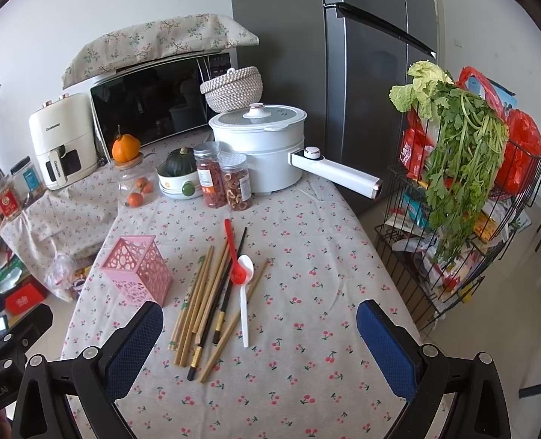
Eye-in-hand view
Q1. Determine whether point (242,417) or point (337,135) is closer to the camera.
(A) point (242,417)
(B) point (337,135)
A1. A

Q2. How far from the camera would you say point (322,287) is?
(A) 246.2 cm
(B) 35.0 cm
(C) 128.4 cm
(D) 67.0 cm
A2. B

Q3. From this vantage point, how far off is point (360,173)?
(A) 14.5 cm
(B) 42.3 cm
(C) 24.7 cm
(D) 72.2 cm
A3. B

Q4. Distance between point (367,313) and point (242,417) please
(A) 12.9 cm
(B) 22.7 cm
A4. B

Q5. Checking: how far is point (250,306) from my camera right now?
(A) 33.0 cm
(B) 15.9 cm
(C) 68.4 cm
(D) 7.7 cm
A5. A

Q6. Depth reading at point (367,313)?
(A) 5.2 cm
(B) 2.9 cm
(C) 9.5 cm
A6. C

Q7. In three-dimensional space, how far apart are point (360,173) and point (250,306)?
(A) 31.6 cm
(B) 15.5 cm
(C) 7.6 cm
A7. A

